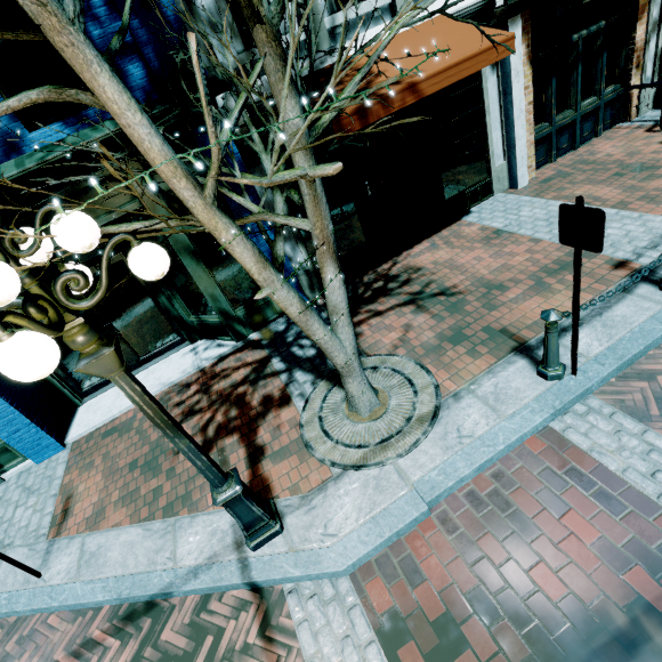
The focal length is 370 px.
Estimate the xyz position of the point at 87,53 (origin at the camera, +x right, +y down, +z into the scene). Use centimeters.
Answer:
(-146, -166, 217)

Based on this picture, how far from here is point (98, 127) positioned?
474 centimetres

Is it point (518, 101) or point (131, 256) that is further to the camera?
point (518, 101)

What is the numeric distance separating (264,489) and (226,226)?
306cm

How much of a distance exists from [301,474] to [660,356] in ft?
13.8

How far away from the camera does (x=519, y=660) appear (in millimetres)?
2614

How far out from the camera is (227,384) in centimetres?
625

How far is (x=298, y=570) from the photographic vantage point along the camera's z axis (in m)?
3.47

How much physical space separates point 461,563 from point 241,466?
109 inches

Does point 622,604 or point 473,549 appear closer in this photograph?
point 622,604

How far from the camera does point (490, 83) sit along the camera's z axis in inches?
280

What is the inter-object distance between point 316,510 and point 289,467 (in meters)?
0.72

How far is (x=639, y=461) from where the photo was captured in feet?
10.8

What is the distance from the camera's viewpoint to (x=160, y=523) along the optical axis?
14.6 ft

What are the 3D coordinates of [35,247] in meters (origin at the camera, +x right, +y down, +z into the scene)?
(-1.71, -0.49, 2.11)

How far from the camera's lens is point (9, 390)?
5.90m

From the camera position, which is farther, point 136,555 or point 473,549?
point 136,555

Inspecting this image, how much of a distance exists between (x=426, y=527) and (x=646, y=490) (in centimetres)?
189

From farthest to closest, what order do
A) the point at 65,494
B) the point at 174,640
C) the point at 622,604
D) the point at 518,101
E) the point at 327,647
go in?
the point at 518,101
the point at 65,494
the point at 174,640
the point at 327,647
the point at 622,604

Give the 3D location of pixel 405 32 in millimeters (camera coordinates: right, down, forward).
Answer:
(1190, -4755, 5777)

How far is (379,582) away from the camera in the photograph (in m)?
3.29

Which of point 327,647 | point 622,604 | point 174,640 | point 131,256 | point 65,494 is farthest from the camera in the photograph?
point 65,494

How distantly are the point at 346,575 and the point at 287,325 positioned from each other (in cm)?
441
